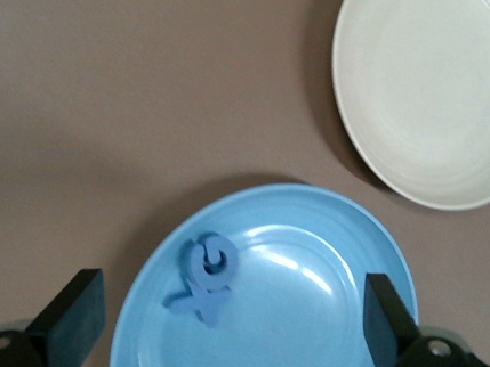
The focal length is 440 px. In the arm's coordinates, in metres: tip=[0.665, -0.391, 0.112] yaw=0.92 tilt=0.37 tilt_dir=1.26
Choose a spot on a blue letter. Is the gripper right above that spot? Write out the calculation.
Blue letter: at (206, 277)
Where the gripper would land: (187, 239)
Gap right in the image ~ 0.012 m
Gap up in the image ~ -0.025 m
Image right, in the arm's axes = (cos(yaw), sin(yaw)) = (cos(0.92), sin(0.92)) = (0.606, 0.796)
Image up, in the arm's axes = (-sin(yaw), cos(yaw)) = (-0.796, 0.606)
Move = gap right * image right + gap up * image up = 0.012 * (0.606, 0.796) + (-0.025) * (-0.796, 0.606) = (0.027, -0.006) m
New position = tip + move = (0.665, -0.391) + (0.027, -0.006) = (0.692, -0.397) m
Distance to move = sqrt(0.027**2 + (-0.006)**2) = 0.028 m
Lined up (within 0.02 m)? 0.028 >= 0.02, so no
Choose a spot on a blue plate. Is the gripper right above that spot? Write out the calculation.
Blue plate: at (271, 340)
Where the gripper would land: (187, 239)
Gap right in the image ~ 0.056 m
Gap up in the image ~ -0.074 m
Image right, in the arm's axes = (cos(yaw), sin(yaw)) = (cos(0.92), sin(0.92)) = (0.606, 0.796)
Image up, in the arm's axes = (-sin(yaw), cos(yaw)) = (-0.796, 0.606)
Move = gap right * image right + gap up * image up = 0.056 * (0.606, 0.796) + (-0.074) * (-0.796, 0.606) = (0.093, 0.000) m
New position = tip + move = (0.665, -0.391) + (0.093, 0.000) = (0.758, -0.391) m
Distance to move = sqrt(0.093**2 + 0.000**2) = 0.093 m
Lined up (within 0.02 m)? 0.093 >= 0.02, so no
